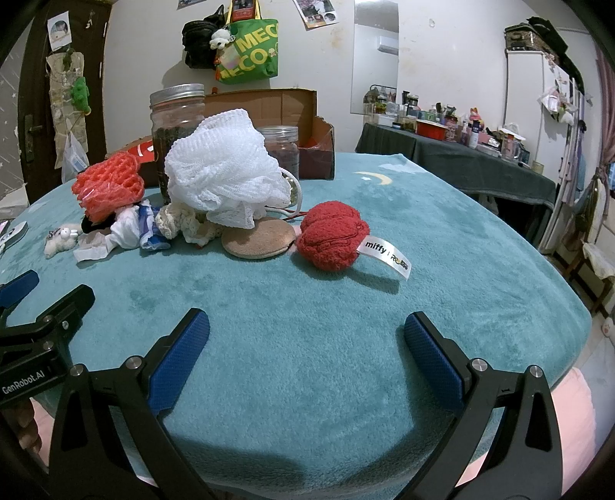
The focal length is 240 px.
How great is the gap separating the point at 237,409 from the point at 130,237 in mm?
154

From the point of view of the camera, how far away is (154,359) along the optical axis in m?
0.064

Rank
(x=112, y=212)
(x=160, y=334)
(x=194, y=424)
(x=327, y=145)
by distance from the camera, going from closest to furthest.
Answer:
(x=194, y=424) < (x=160, y=334) < (x=112, y=212) < (x=327, y=145)

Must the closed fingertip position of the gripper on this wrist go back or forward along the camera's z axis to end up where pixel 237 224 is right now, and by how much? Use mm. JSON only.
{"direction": "forward", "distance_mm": 20}

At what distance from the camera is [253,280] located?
13.6cm

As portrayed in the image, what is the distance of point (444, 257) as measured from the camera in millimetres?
160

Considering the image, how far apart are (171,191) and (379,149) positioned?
1118mm

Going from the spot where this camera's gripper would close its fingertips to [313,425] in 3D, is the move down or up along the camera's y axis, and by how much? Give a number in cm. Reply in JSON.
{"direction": "down", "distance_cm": 2.9}

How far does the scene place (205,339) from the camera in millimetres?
98

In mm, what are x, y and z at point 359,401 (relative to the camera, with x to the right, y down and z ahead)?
(21, 61, 77)

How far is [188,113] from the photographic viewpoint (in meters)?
0.169

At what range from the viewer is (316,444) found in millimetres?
61

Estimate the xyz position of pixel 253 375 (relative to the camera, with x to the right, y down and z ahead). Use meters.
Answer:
(-0.022, 0.053, 0.086)

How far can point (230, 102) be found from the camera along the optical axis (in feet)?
1.465

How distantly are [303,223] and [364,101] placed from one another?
1.392m

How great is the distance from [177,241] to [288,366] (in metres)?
0.136

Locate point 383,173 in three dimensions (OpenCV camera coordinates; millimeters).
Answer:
(127, -117, 362)

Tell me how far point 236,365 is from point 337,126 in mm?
1446

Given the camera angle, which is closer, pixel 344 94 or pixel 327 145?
pixel 327 145

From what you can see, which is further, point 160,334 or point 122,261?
point 122,261

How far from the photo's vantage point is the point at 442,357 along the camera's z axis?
6.9 cm

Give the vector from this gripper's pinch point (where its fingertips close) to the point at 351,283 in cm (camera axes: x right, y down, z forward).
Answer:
(2.6, -1.4, 0.7)

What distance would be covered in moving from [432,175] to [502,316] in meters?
0.330

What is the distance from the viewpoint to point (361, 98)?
1.199 metres

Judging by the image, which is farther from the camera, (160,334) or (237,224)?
(237,224)

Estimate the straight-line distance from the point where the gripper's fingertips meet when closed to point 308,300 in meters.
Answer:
0.008

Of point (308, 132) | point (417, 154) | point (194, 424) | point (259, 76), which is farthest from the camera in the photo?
point (259, 76)
